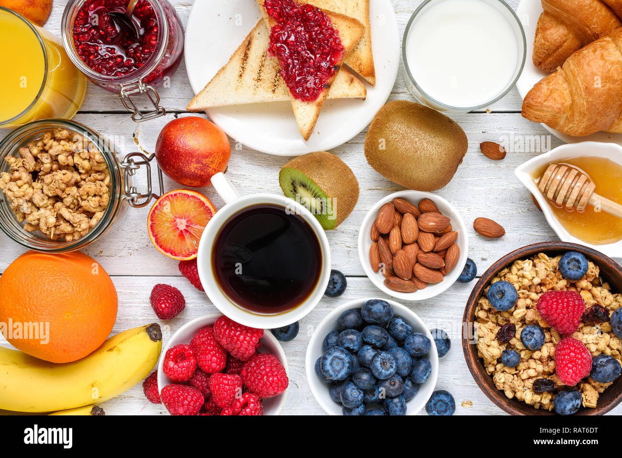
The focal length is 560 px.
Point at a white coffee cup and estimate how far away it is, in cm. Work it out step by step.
Location: (209, 248)
Opposite edges: (217, 173), (286, 325)
Apparent size = √((286 − 217)² + (325 − 173)²) = 167 px
Physical size ≈ 10.9 cm
Distance = focal length × physical size ÷ apparent size = 560 × 10.9 ÷ 167 = 36.6 cm
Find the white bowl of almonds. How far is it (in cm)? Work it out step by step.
Location: (413, 245)
Opposite edges: (367, 214), (458, 276)
Apparent size = √((458 − 367)² + (276 − 214)²) = 110 px
Physical size ≈ 7.9 cm
Distance = focal length × physical size ÷ apparent size = 560 × 7.9 ÷ 110 = 40.2 cm
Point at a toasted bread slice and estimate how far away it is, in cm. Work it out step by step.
Location: (261, 78)
Opposite edges: (191, 100), (358, 79)
Apparent size = √((358 − 191)² + (100 − 79)²) = 168 px
Physical size ≈ 12.0 cm
Distance = focal length × physical size ÷ apparent size = 560 × 12.0 ÷ 168 = 40.0 cm
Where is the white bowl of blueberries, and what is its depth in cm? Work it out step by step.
Location: (376, 362)
Opposite edges: (308, 346), (452, 397)
Apparent size = √((452 − 308)² + (397 − 346)²) = 153 px
Physical size ≈ 10.5 cm
Distance = focal length × physical size ÷ apparent size = 560 × 10.5 ÷ 153 = 38.4 cm
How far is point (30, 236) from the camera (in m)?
0.385
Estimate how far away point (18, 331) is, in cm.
37.1
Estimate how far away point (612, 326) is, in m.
0.372
